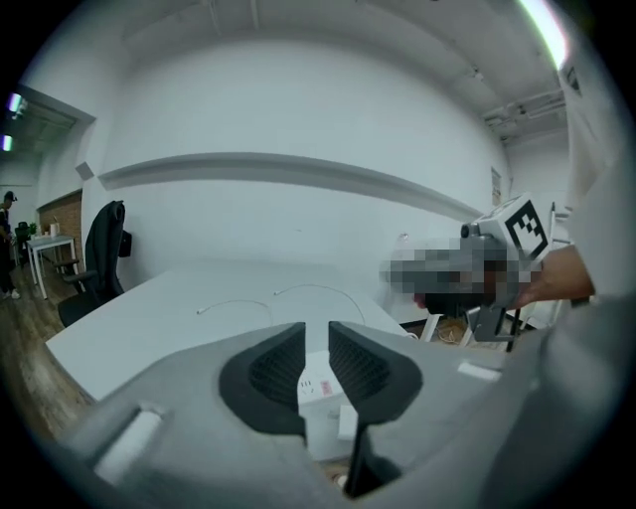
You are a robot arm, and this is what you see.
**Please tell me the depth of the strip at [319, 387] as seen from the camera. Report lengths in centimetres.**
roughly 19.8 cm

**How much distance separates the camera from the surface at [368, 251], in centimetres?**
roughly 120.3 cm

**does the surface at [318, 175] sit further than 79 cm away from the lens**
yes

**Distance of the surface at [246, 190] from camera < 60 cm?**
no

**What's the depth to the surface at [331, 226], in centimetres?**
roughly 113.0 cm

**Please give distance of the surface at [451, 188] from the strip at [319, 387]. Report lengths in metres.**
roughly 1.733 m

